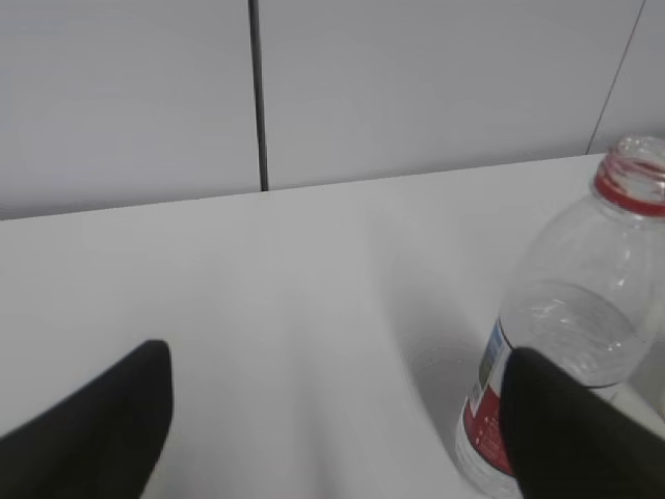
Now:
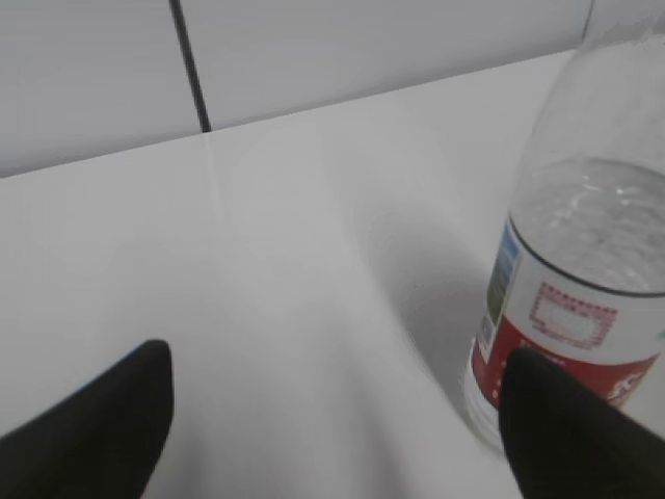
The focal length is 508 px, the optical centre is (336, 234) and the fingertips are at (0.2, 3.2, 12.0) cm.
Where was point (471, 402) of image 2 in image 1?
[459, 447]
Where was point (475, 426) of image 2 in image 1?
[461, 467]
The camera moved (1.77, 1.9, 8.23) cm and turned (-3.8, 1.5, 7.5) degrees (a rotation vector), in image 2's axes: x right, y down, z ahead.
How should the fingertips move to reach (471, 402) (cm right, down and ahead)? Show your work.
Match in image 1: (459, 447)
Lens distortion: small, but the parallax is too slight for a reliable depth
Estimated depth ~ 24.4 cm
Right of the camera = (x - centre x) * depth / focal length = (471 - 336) * 24.4 / 508 = 6.5 cm
Down from the camera = (y - centre y) * depth / focal length = (402 - 234) * 24.4 / 508 = 8.1 cm
From the fingertips = (right, down, depth) - fingertips = (6.5, 8.1, 24.4) - (0.2, 3.2, 12.0) = (6.3, 4.9, 12.4) cm
Between the fingers? no
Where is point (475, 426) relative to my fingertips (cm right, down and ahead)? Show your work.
Match in image 1: (461, 467)
Lens distortion: small, but the parallax is too slight for a reliable depth
Estimated depth ~ 24.2 cm
Right of the camera = (x - centre x) * depth / focal length = (475 - 336) * 24.2 / 508 = 6.6 cm
Down from the camera = (y - centre y) * depth / focal length = (426 - 234) * 24.2 / 508 = 9.1 cm
From the fingertips = (right, down, depth) - fingertips = (6.6, 9.1, 24.2) - (0.2, 3.2, 12.0) = (6.4, 5.9, 12.2) cm
Between the fingers? no
